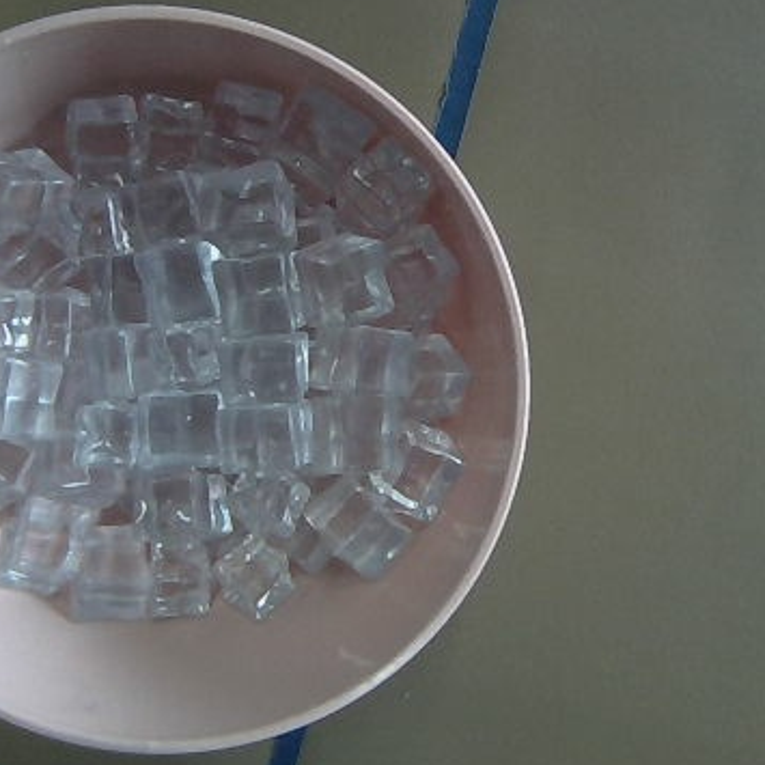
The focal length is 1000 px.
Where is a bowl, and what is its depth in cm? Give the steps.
Pixel: (216, 682)
Edges: (151, 7), (151, 750)
Span in the image = 750 - 7 = 743 px
Physical span ≈ 20.4 cm
Distance from the camera = focal length × physical span / span in the image = 1000 × 20.4 / 743 = 27.5 cm
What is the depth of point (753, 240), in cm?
35.9
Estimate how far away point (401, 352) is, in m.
0.31
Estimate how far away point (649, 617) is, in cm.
37.0
